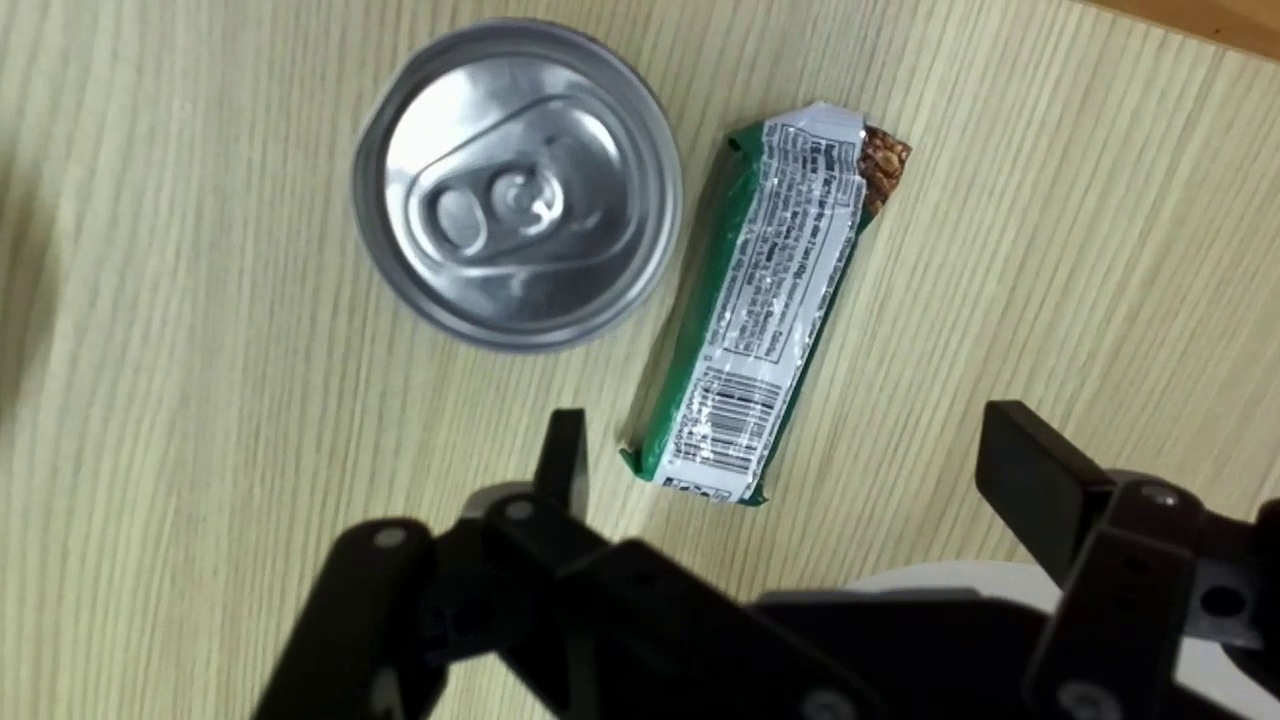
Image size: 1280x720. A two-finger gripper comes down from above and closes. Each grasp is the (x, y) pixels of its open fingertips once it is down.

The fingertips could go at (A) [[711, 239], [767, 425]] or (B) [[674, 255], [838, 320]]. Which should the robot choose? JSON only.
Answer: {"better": "B", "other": "too_narrow"}

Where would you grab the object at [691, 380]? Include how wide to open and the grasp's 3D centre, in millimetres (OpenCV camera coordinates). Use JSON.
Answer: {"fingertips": [[659, 270], [843, 330]], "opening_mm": 63, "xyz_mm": [34, -16, 230]}

